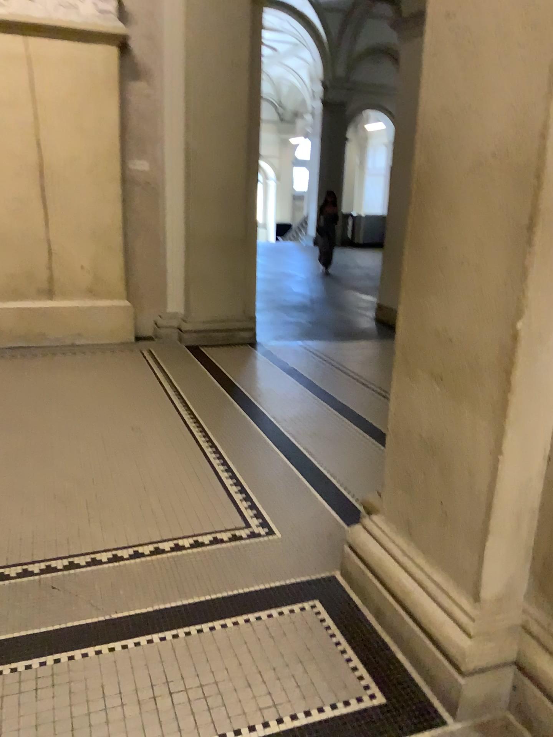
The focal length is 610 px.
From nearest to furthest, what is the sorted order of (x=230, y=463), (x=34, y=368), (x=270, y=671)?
(x=270, y=671), (x=230, y=463), (x=34, y=368)

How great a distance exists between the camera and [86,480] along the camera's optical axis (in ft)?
9.74

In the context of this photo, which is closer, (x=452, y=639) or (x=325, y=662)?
(x=452, y=639)

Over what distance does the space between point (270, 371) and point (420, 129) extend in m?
3.22

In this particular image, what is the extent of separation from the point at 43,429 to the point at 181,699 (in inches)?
88.3

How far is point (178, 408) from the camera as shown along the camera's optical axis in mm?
3998

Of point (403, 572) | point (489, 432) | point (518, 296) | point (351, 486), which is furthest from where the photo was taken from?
point (351, 486)

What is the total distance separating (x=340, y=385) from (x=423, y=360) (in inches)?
104

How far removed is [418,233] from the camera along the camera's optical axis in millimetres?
1844

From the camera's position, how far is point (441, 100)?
5.63 feet

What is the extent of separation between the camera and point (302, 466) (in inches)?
127

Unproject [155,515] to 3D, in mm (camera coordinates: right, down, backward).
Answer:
(-535, 653, -2689)

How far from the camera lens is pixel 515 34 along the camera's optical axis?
1452mm

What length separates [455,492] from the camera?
70.1 inches

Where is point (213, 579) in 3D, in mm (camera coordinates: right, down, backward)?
(-238, 782, -2262)

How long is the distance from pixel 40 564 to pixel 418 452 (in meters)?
1.45

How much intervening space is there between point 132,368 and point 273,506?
238 centimetres

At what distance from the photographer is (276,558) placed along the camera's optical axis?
94.4 inches

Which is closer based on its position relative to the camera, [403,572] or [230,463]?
[403,572]

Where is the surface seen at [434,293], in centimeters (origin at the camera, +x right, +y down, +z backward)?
(46, -21, -179)

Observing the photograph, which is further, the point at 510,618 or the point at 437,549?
the point at 437,549

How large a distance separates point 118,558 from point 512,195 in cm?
187

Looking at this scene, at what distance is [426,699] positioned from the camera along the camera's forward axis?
5.72 feet
